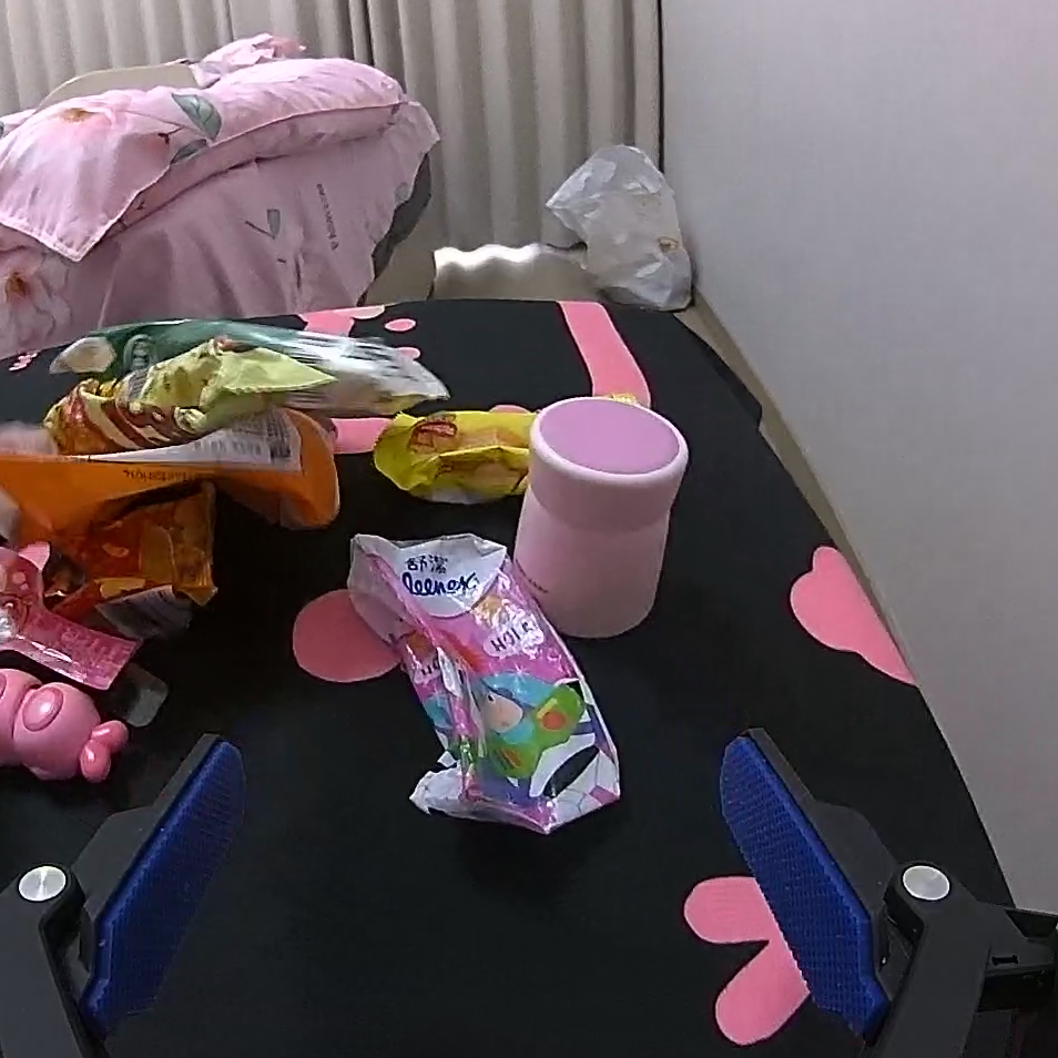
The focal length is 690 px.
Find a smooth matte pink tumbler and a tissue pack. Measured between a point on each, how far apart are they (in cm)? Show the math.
Smooth matte pink tumbler: pixel (598, 516), depth ≈ 20.1 cm
Tissue pack: pixel (504, 682), depth ≈ 18.6 cm
Difference in the image plane ≈ 5.4 cm
Depth difference = 20.1 − 18.6 = 1.5 cm
Total distance = √(difference in the image plane² + depth difference²) = √(5.4² + 1.5²) = 5.6 cm
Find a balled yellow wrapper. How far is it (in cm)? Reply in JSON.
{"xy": [451, 455], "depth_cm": 26.9}
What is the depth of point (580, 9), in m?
1.562
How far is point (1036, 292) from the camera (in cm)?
43.7
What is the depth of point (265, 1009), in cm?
13.8
